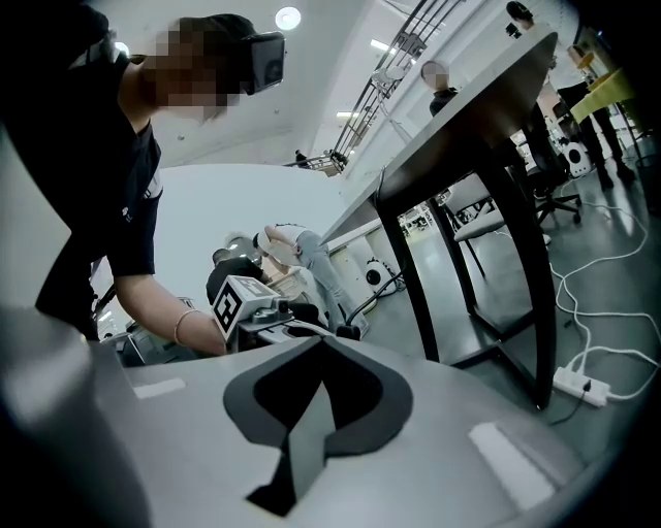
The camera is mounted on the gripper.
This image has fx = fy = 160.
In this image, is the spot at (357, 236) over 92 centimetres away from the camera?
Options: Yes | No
Yes
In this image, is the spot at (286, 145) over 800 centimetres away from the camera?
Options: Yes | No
No
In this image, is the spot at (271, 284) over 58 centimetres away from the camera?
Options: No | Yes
Yes
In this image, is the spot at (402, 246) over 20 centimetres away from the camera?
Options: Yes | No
Yes
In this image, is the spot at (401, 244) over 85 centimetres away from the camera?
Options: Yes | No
No
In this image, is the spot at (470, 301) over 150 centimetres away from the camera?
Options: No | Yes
No
